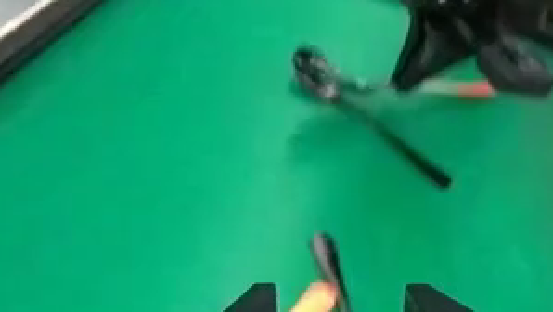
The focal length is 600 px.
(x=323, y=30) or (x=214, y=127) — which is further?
(x=323, y=30)

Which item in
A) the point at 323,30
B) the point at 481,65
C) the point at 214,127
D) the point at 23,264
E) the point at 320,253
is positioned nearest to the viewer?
the point at 23,264

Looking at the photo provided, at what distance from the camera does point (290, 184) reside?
0.423 m

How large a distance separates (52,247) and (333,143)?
216 mm

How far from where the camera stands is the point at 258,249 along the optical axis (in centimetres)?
37.7

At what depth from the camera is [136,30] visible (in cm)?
52.5

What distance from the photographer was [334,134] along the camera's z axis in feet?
1.550

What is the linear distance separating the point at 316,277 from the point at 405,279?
0.059m

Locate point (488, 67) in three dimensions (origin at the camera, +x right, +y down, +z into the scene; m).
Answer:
(0.143, -0.059, 0.406)

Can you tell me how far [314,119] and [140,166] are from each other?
0.145 meters

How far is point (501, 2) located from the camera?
0.410 metres

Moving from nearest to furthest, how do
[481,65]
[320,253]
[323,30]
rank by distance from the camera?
[320,253]
[481,65]
[323,30]

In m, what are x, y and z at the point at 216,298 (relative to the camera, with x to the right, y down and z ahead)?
(-0.035, 0.083, 0.346)

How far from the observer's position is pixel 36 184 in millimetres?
385

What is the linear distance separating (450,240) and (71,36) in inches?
13.41

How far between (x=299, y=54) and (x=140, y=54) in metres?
0.133

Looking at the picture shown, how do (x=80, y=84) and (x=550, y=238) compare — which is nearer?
(x=550, y=238)

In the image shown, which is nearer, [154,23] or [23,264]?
[23,264]

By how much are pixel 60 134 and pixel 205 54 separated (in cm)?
15.0

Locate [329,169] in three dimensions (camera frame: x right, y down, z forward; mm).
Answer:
(39, 11, 441)

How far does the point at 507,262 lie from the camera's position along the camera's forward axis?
404mm

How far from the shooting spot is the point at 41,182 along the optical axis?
1.268 feet

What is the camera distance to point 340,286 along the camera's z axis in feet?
1.190
